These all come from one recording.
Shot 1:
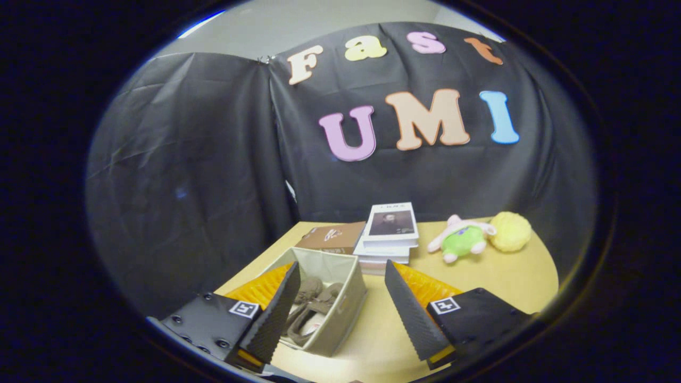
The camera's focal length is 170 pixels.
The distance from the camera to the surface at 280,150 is 103.4 cm.
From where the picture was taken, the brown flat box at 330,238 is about 65.1 cm away.
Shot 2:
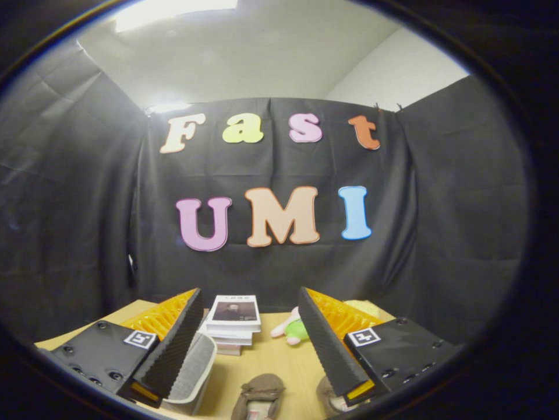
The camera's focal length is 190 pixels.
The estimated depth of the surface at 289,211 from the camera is 97.2 cm.
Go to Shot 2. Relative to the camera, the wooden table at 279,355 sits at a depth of 41.5 cm.
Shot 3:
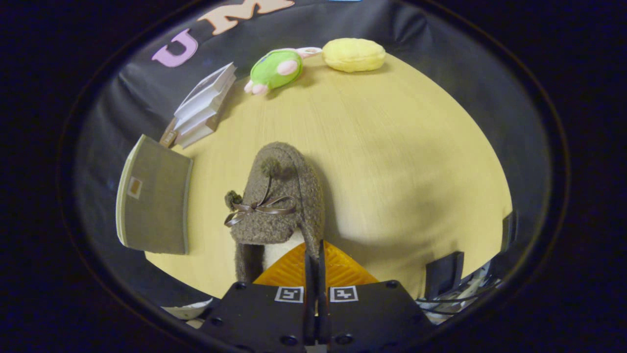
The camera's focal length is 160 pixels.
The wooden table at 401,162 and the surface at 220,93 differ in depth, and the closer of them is the wooden table at 401,162.
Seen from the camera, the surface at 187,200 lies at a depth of 30.2 cm.
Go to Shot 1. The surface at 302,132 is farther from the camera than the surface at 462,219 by 20.8 cm.
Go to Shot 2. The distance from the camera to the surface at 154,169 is 97.8 cm.
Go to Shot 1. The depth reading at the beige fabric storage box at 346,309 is 27.7 cm.
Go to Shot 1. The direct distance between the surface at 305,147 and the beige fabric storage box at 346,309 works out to 98.7 cm.
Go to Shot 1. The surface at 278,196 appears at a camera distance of 100.7 cm.
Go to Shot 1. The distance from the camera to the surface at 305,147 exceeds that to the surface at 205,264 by 50.1 cm.
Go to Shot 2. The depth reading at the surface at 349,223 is 95.9 cm.
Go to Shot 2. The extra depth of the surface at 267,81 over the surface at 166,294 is 102.1 cm.
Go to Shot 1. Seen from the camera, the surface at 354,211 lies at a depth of 105.3 cm.
